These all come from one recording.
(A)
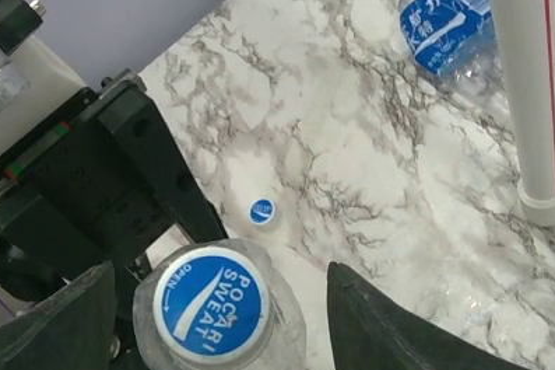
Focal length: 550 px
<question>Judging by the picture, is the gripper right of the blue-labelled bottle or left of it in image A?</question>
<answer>left</answer>
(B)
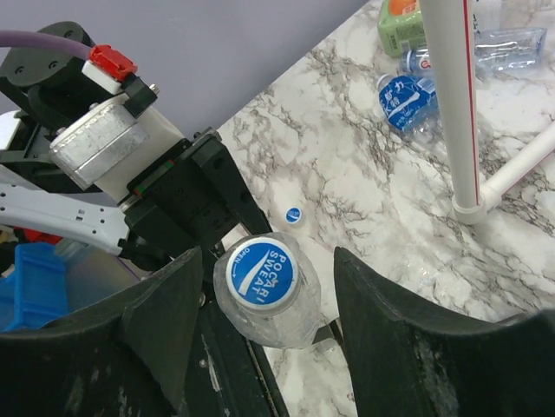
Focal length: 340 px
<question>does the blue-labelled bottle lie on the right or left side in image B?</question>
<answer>right</answer>
